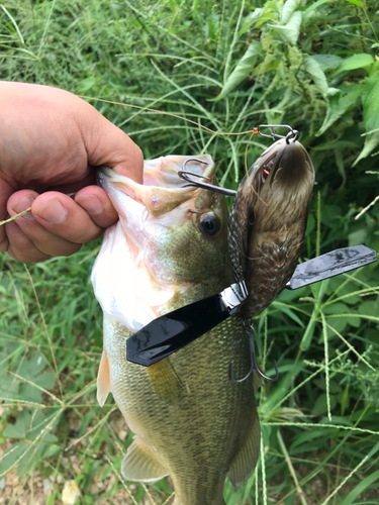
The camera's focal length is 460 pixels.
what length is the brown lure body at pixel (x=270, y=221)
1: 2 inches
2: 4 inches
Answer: 2
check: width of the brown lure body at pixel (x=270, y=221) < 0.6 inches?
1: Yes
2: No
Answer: 2
